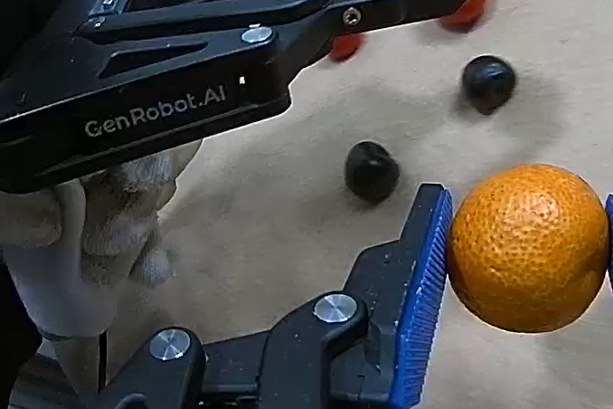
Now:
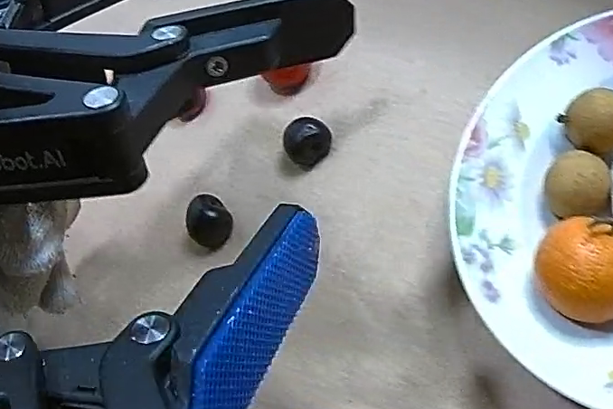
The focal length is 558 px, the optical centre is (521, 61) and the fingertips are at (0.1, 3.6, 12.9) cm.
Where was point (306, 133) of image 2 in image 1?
[487, 74]
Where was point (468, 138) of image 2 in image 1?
out of view
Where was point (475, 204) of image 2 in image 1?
out of view
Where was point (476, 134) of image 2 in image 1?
out of view
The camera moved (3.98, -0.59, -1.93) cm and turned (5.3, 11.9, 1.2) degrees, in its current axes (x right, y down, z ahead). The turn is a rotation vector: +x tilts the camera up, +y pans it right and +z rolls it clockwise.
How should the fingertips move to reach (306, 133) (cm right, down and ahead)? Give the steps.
Match in image 1: (487, 74)
Lens distortion: too large to triangulate
Depth ≈ 24.3 cm
Right of the camera ≈ -10.0 cm
Down from the camera ≈ 3.3 cm
Offset = (right, down, depth) - fingertips = (-10.0, 3.3, 24.3) - (0.1, 3.6, 12.9) = (-10.1, -0.3, 11.4) cm
Is that point where the fingertips would close? no
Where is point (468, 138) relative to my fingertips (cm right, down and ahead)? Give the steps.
Match in image 1: out of view, so can't triangulate
Depth ≈ 21.4 cm
Right of the camera = (x - centre x) × depth / focal length = (468 - 521) × 21.4 / 558 = -2.0 cm
Down from the camera = (y - centre y) × depth / focal length = (138 - 61) × 21.4 / 558 = 3.0 cm
Offset = (right, down, depth) - fingertips = (-2.0, 3.0, 21.4) - (0.1, 3.6, 12.9) = (-2.1, -0.6, 8.5) cm
Is that point where the fingertips would close? no
